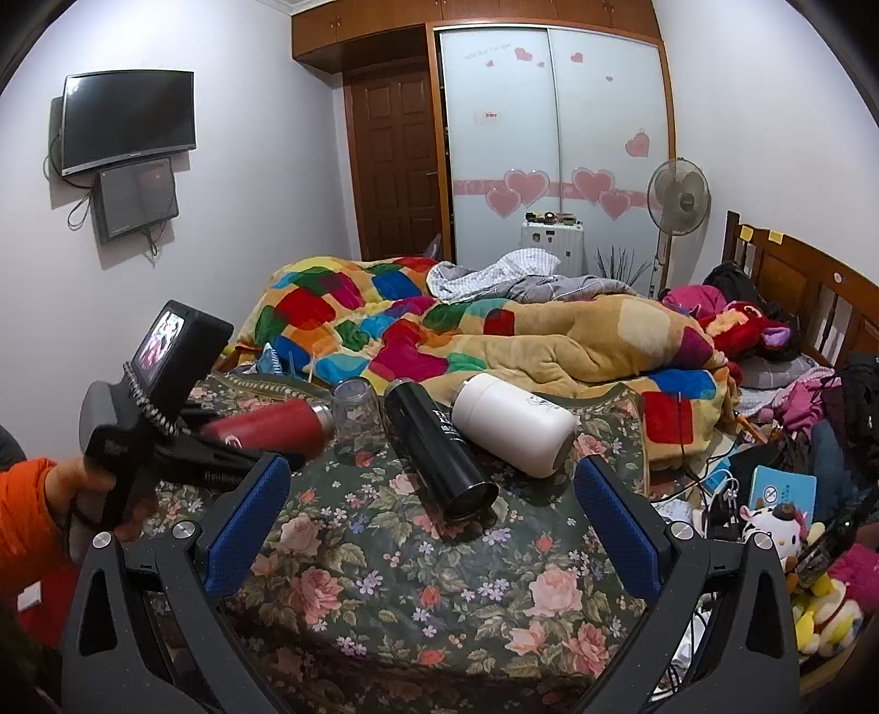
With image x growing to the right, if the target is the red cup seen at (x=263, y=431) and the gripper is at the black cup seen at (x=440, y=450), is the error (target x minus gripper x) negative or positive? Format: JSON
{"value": "negative"}
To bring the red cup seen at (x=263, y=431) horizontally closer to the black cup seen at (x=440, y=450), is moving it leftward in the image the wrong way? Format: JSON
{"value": "yes"}
